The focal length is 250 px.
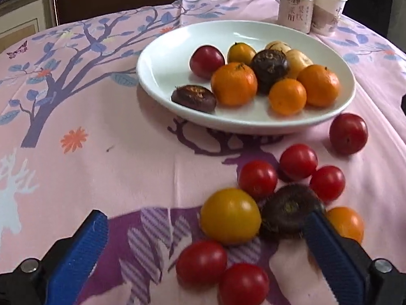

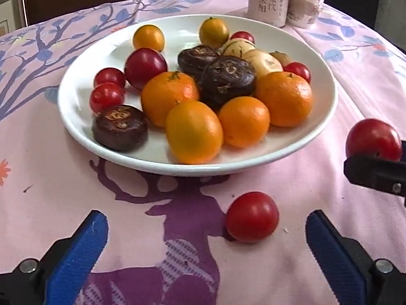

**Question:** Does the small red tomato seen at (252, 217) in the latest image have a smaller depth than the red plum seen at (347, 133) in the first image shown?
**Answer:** yes

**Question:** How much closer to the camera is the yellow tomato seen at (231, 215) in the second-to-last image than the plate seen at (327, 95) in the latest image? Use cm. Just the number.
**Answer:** 4.8

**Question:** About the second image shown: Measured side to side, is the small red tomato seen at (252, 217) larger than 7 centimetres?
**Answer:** no

